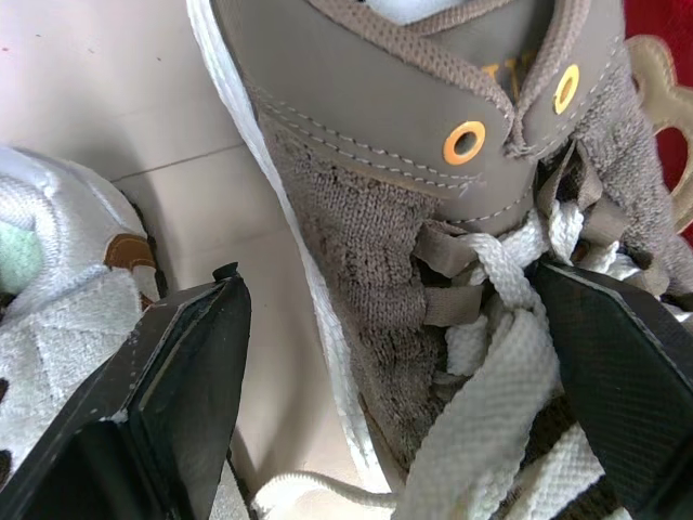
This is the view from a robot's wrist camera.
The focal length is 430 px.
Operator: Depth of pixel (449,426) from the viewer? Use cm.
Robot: It's roughly 7.6 cm from the lens.
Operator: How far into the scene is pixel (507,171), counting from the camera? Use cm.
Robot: 7.9 cm.
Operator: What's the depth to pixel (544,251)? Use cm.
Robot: Its depth is about 9.3 cm.
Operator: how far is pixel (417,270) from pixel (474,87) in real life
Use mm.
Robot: Close to 38 mm.
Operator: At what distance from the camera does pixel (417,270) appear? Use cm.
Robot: It's 8.7 cm away.
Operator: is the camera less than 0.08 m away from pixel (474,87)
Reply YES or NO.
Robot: YES
